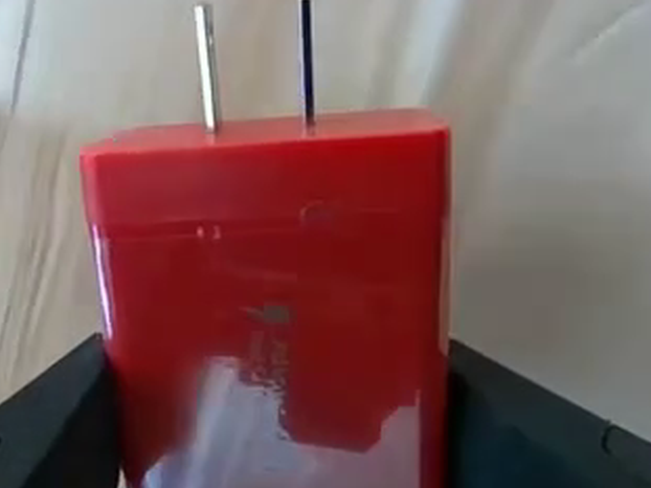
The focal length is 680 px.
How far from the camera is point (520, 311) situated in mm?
130

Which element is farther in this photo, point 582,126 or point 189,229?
point 582,126

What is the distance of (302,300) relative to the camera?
3.34 inches

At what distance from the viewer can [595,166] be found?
126 mm

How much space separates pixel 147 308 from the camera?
0.085 meters

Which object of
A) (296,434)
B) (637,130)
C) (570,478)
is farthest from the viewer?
(637,130)

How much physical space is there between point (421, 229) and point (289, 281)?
0.017 metres

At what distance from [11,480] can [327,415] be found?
0.042 meters

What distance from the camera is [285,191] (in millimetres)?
81

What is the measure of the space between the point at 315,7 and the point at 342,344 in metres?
0.067

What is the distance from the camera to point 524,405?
83 millimetres

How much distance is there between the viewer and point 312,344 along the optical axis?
86 millimetres

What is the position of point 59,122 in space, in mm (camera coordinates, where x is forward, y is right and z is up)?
(130, -53, 25)

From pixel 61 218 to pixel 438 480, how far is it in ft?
0.288

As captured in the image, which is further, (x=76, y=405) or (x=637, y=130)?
(x=637, y=130)

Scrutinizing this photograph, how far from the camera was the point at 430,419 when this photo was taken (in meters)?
0.089

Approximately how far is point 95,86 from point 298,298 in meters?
0.072

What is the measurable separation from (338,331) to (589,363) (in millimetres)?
64

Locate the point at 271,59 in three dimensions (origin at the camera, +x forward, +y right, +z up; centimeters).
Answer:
(12.6, -1.0, 3.4)

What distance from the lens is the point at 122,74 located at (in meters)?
0.128

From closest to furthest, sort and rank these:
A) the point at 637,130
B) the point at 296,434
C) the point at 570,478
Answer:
the point at 570,478 → the point at 296,434 → the point at 637,130

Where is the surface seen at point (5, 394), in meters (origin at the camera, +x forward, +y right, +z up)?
(0.139, -0.070, -0.033)

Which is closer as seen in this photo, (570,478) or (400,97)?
(570,478)
